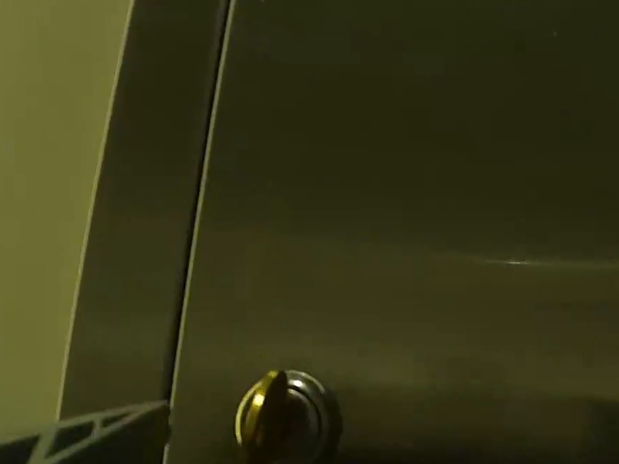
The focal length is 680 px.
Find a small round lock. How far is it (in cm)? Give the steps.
Position in the image: (313, 417)
Edges: (234, 429), (341, 425)
Size in the image = √((341 − 234)² + (429 − 425)²) = 107 px
True size ≈ 2.2 cm
Distance from the camera = focal length × true size ÷ size in the image = 680 × 2.2 ÷ 107 = 14.0 cm
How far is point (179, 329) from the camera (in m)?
0.148
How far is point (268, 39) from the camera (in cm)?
16.2
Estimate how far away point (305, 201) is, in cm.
15.2
